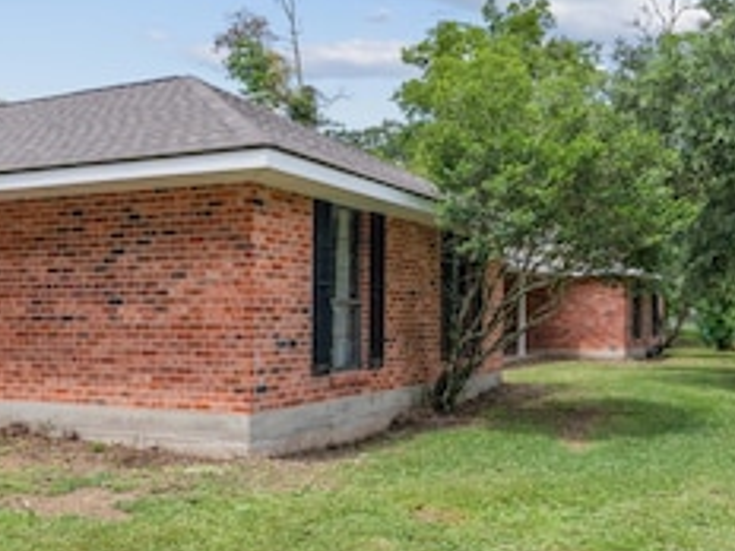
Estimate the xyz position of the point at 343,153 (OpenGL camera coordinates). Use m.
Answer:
(-0.26, 1.44, -10.80)

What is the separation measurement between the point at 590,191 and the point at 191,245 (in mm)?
4188

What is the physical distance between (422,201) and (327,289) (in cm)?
154

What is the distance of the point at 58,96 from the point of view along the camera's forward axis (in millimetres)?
12070

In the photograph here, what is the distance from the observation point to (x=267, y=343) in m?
8.30

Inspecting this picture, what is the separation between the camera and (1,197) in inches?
368

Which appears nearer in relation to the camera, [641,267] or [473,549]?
[473,549]

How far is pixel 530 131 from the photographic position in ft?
30.5

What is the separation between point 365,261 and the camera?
397 inches

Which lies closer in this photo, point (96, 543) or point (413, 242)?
point (96, 543)

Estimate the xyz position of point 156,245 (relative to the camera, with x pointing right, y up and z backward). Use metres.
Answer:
(-1.97, 0.27, -8.60)

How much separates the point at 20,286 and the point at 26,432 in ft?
4.89

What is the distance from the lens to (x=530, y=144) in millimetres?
9048

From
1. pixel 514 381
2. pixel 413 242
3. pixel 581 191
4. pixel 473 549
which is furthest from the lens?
pixel 514 381

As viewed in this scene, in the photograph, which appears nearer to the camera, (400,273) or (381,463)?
(381,463)

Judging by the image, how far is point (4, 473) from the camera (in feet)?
24.4

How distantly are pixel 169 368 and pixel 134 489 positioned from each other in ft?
5.90

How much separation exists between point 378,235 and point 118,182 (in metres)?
3.08

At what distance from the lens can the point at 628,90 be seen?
15.9 m

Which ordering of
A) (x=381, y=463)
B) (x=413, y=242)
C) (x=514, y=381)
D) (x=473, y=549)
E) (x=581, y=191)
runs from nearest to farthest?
(x=473, y=549)
(x=381, y=463)
(x=581, y=191)
(x=413, y=242)
(x=514, y=381)

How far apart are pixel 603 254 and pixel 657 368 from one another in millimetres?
11050

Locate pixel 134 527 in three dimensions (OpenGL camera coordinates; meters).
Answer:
(-1.44, -1.59, -5.63)

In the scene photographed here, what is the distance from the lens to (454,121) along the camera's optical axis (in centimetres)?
958
